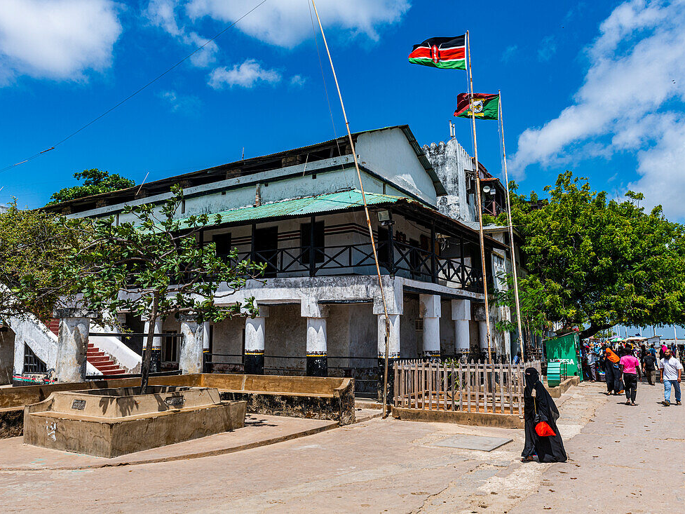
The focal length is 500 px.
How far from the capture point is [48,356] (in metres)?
19.0

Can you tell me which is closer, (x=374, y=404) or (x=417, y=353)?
(x=374, y=404)

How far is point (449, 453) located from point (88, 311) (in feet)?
27.8

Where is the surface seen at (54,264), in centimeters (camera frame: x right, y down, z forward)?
(-724, 19, 1287)

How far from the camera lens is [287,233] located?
18.6 m

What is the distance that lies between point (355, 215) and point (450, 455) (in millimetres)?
10303

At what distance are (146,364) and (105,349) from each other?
11754 mm

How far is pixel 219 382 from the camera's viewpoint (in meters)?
13.9

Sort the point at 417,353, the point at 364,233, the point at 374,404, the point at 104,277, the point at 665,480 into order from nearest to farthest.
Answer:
the point at 665,480, the point at 104,277, the point at 374,404, the point at 364,233, the point at 417,353

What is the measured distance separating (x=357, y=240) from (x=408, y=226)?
3.30 metres

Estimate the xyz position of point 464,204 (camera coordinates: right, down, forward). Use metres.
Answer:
(7.26, -3.13, 29.83)

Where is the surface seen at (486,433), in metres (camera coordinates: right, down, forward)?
(3.01, 3.68, 10.45)

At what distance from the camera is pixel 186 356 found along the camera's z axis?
14505mm

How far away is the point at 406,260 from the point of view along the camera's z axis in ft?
50.5

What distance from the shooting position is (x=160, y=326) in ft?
63.1

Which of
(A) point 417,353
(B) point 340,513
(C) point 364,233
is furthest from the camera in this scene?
(A) point 417,353

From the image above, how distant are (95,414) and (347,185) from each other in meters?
11.7

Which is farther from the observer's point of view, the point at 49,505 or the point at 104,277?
the point at 104,277

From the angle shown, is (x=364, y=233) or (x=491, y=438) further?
(x=364, y=233)

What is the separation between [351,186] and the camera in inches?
717

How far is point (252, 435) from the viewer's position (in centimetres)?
994

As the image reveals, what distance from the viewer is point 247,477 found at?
23.4ft

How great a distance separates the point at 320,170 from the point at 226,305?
19.9ft
